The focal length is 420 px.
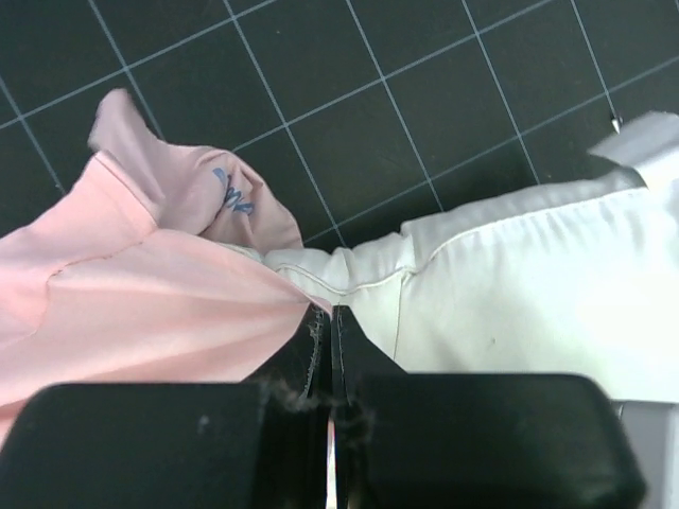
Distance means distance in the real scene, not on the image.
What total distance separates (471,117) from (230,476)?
437mm

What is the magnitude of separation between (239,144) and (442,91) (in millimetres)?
205

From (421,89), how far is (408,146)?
0.187ft

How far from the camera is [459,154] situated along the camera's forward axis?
416 millimetres

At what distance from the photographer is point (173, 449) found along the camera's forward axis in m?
0.030

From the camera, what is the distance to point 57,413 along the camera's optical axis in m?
0.032

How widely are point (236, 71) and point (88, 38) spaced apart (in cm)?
13.4

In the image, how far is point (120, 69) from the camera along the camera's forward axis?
14.90 inches

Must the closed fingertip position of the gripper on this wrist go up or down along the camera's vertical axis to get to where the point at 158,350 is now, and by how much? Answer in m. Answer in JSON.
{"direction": "down", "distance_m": 0.030}

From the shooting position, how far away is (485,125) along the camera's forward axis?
41.6 cm

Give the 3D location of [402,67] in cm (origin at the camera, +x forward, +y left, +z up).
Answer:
(40.2, -6.0, 18.4)

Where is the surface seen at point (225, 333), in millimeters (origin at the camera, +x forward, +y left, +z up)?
(219, 61, -40)

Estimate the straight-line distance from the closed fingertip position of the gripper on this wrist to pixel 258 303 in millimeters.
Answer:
83

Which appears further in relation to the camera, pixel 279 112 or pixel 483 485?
pixel 279 112

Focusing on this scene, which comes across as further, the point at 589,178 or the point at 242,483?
the point at 589,178

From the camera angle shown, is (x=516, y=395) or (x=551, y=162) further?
(x=551, y=162)

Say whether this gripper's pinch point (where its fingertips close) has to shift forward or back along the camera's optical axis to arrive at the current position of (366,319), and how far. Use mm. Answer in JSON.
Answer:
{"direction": "forward", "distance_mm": 93}

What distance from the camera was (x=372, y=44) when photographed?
0.398 m

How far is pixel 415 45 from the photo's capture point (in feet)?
1.317

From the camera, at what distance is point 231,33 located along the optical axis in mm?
385

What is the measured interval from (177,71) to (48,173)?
153 mm

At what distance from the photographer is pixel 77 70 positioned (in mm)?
375

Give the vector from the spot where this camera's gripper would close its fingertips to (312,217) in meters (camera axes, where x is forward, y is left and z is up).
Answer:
(0.258, 0.024, 0.056)

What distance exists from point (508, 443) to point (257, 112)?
40.3cm

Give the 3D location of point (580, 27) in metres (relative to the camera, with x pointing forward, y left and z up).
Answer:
(0.416, -0.243, 0.233)
